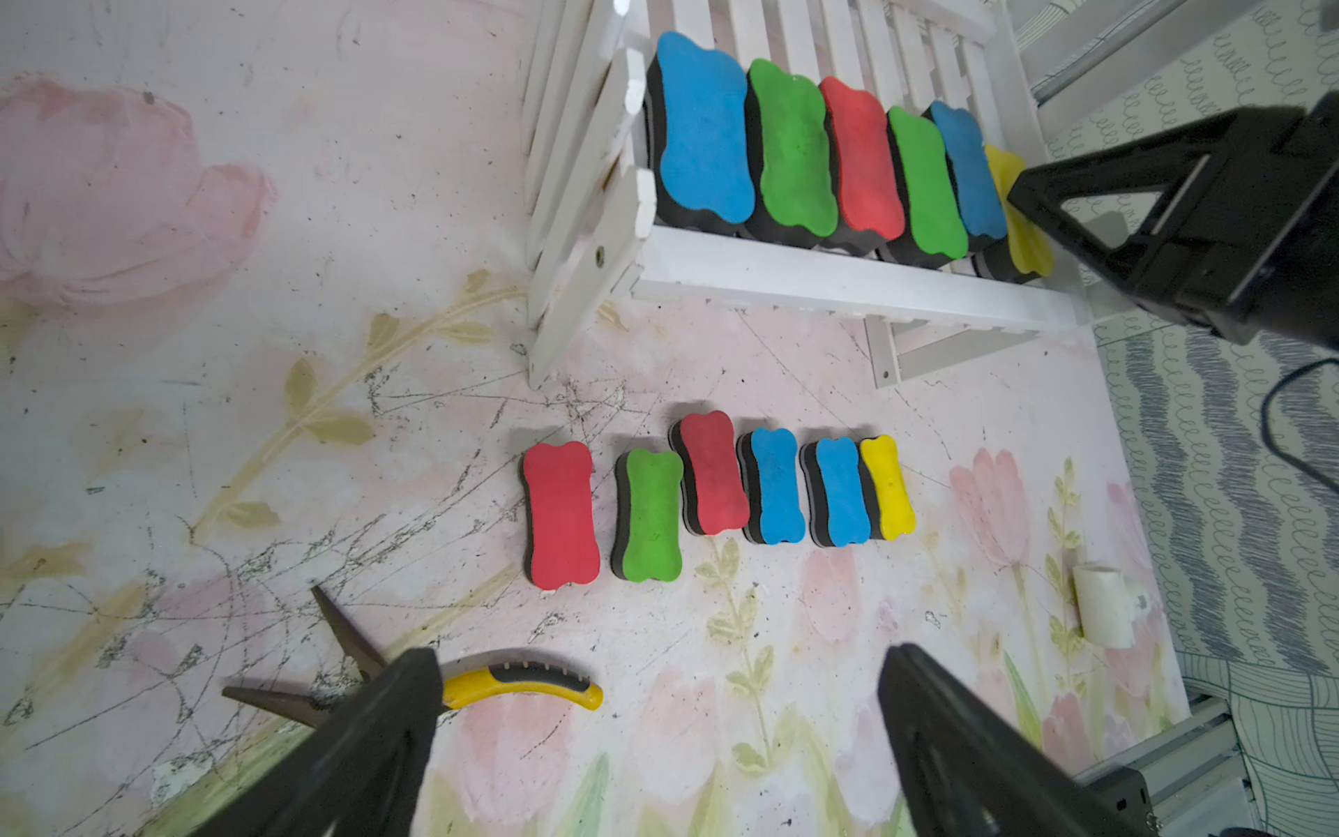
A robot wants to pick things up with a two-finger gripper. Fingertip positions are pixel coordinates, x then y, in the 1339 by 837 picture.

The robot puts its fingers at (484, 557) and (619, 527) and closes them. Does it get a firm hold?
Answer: No

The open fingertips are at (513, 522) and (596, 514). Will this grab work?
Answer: Yes

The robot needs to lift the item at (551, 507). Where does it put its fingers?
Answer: [[504, 521], [604, 509]]

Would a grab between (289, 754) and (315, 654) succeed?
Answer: Yes

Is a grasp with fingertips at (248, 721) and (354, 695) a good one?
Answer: No

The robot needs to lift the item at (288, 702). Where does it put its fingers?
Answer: [[273, 739], [308, 672]]

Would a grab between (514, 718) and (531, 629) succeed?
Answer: Yes

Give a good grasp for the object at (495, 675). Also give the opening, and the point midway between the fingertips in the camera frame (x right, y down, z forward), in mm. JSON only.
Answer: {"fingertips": [[522, 713], [534, 635]], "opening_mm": 34, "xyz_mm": [-68, 129, 243]}

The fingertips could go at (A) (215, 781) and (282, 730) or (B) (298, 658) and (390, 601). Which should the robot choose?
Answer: B

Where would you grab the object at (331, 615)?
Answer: [[310, 650], [378, 605]]

